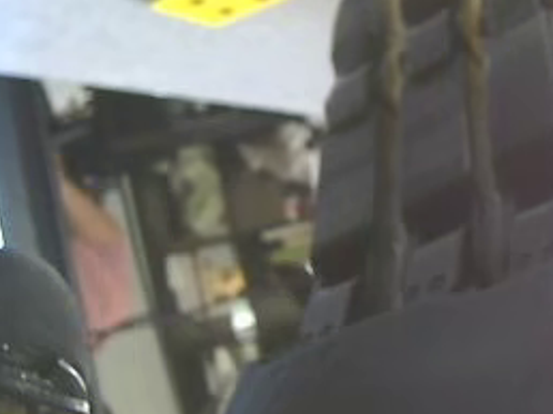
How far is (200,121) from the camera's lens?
1.301 metres

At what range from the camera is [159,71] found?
39.7cm

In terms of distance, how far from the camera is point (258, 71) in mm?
431

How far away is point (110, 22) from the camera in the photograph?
1.063ft

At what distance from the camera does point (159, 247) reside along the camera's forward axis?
1688mm

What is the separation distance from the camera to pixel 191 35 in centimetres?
35.6

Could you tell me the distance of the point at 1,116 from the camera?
0.560m

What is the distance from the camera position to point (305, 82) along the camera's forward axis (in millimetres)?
473
